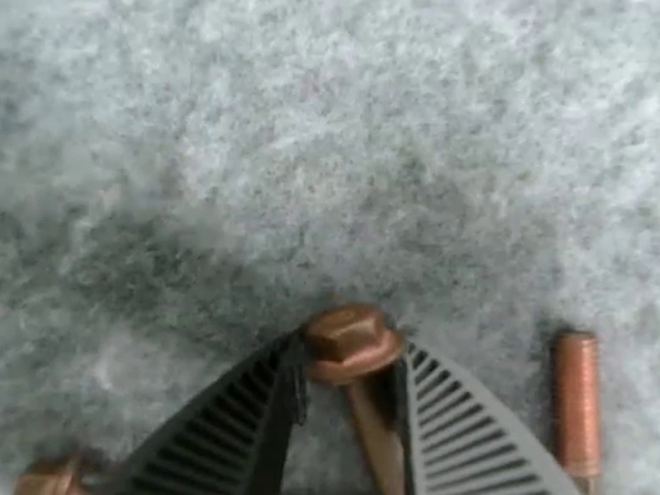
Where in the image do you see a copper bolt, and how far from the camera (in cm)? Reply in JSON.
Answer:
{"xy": [344, 337], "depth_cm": 10.2}

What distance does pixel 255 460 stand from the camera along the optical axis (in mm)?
91

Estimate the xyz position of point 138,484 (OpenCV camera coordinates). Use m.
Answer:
(-0.028, 0.035, 0.086)

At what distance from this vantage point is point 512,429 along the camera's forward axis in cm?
9.2

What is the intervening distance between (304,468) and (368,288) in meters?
0.038

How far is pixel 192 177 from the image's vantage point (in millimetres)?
105

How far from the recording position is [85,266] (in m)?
0.104

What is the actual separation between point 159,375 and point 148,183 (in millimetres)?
35

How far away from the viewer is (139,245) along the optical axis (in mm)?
105

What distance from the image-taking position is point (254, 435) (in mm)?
96

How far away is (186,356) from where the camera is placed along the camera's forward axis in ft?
0.354

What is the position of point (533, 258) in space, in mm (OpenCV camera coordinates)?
(40, 2, 114)

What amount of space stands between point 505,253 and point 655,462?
5.7cm

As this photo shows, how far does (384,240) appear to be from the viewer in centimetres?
11.0

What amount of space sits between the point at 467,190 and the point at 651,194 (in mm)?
38
